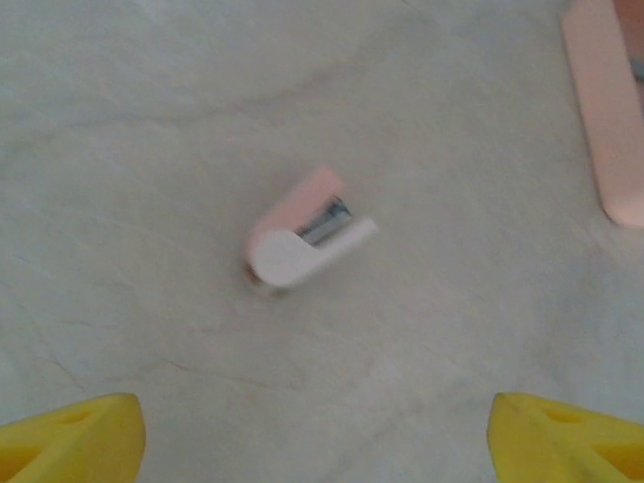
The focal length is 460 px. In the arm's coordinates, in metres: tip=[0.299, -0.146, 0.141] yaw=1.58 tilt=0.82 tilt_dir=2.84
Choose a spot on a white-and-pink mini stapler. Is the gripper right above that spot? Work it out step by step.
White-and-pink mini stapler: at (301, 236)
Going straight down, the gripper lands at: (229, 405)
Error right in the image ~ 0.026 m
Error up in the image ~ 0.072 m
Image right, in the arm's axes = (cos(yaw), sin(yaw)) = (cos(1.58), sin(1.58)) = (-0.009, 1.000)
Image up, in the arm's axes = (-sin(yaw), cos(yaw)) = (-1.000, -0.009)
Move = error right * image right + error up * image up = 0.026 * (-0.009, 1.000) + 0.072 * (-1.000, -0.009) = (-0.072, 0.025) m
Goal = tip + move = (0.299, -0.146) + (-0.072, 0.025) = (0.227, -0.121) m
Length of the move = sqrt((-0.072)**2 + 0.025**2) = 0.076 m
Lined up (within 0.02 m)? 0.076 >= 0.02, so no
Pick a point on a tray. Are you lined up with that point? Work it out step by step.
Tray: at (609, 134)
Going straight down, the gripper lands at: (229, 405)
Error right in the image ~ 0.225 m
Error up in the image ~ 0.156 m
Image right, in the arm's axes = (cos(yaw), sin(yaw)) = (cos(1.58), sin(1.58)) = (-0.009, 1.000)
Image up, in the arm's axes = (-sin(yaw), cos(yaw)) = (-1.000, -0.009)
Move = error right * image right + error up * image up = 0.225 * (-0.009, 1.000) + 0.156 * (-1.000, -0.009) = (-0.158, 0.224) m
Goal = tip + move = (0.299, -0.146) + (-0.158, 0.224) = (0.141, 0.078) m
Length of the move = sqrt((-0.158)**2 + 0.224**2) = 0.274 m
Lined up (within 0.02 m)? 0.274 >= 0.02, so no
